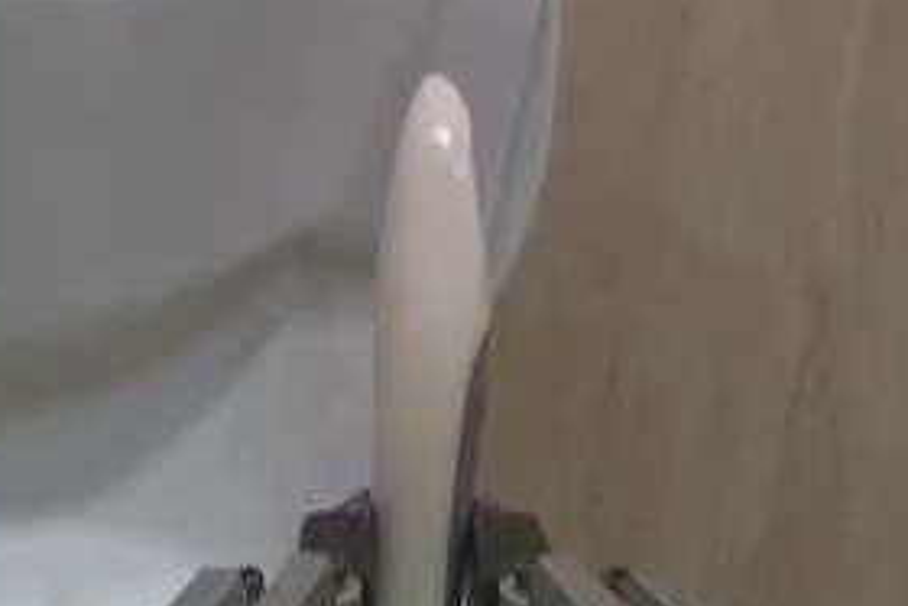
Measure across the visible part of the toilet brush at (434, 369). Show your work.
Physical size ≈ 1.9 cm
Endpoints: (373, 368), (473, 370)
Size in pixels = sqrt((473 - 373)^2 + (370 - 368)^2) = 100 px
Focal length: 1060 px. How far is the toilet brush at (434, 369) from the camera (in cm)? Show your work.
Depth = focal length * physical size / size in pixels = 1060 * 1.9 / 100 = 20.1 cm
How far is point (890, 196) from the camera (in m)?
0.590
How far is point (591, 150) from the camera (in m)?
0.735
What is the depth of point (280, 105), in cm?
29.8
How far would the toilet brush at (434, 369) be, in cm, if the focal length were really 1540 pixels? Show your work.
Depth = focal length * physical size / size in pixels = 1540 * 1.9 / 100 = 29.3 cm
